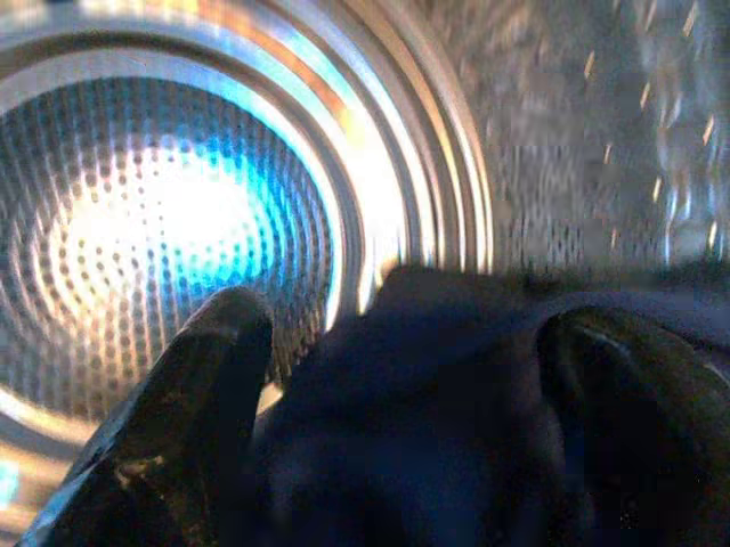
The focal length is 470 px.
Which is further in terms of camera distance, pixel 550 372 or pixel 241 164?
pixel 241 164

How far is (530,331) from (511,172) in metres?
0.323

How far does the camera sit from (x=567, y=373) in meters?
0.089

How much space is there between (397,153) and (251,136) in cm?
13.3

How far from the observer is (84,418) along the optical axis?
1.284 ft

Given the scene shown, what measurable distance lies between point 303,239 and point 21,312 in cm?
23.8

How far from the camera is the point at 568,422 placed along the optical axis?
0.295ft

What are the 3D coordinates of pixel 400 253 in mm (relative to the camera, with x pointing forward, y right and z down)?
(445, 31, -18)

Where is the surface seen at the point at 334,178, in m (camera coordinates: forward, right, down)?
(0.438, -0.032, -0.088)

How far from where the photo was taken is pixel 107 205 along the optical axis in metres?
0.385

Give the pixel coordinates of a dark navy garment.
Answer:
[422, 446]

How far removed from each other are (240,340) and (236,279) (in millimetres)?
360

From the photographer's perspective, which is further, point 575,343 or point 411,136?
point 411,136

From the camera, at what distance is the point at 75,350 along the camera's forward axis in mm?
384

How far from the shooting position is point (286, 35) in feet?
1.296

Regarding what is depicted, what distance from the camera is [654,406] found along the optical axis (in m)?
0.069

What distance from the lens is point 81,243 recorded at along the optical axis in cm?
38.3
